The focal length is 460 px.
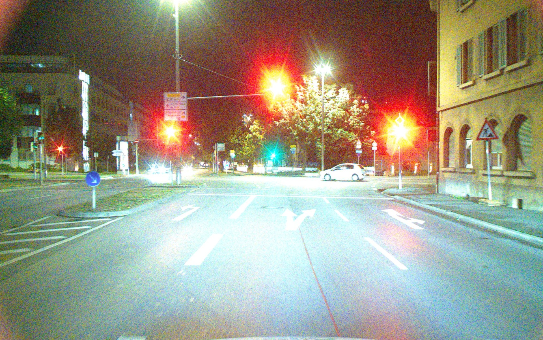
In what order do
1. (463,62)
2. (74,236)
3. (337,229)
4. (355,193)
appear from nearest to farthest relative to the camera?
(74,236), (337,229), (463,62), (355,193)

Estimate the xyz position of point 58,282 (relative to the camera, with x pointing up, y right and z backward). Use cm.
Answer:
(-144, -286, -599)

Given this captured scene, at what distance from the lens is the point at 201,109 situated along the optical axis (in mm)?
29736

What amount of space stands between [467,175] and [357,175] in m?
19.9

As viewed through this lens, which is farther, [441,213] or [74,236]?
[441,213]

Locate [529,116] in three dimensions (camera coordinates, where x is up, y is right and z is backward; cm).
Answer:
(155, 813, -1468)

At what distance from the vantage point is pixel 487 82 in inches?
684

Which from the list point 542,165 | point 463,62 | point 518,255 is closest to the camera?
point 518,255

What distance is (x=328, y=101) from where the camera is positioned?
64.0 meters

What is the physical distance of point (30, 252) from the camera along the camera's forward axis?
8.00m

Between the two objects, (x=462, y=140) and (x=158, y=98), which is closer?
(x=462, y=140)

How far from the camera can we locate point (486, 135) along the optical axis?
53.4ft

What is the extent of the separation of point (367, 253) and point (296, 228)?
3287 millimetres

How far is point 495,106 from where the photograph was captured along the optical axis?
16722mm

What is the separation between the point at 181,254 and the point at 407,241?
15.4ft

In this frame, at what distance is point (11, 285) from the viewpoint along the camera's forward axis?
582 centimetres

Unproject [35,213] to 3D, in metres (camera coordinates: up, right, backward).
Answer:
(-1.35, -7.43, -14.13)

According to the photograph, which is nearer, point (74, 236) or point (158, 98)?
point (74, 236)

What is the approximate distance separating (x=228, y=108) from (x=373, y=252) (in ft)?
236

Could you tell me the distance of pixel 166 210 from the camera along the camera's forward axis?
49.9 ft

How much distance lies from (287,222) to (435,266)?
5.76 metres

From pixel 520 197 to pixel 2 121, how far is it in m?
47.4

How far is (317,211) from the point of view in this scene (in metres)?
15.5
